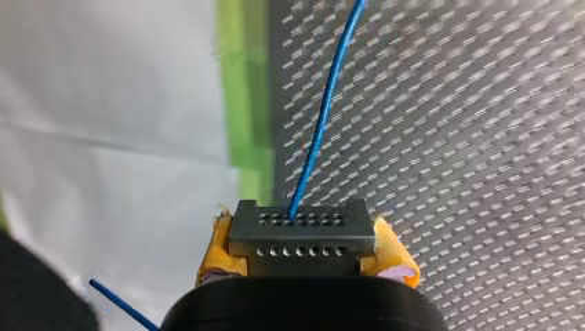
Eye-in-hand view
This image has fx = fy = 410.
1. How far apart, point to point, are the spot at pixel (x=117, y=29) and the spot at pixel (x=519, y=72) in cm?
39.1
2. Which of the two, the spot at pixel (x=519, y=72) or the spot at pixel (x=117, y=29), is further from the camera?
spot at pixel (x=117, y=29)
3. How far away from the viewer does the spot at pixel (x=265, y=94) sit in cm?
42.2
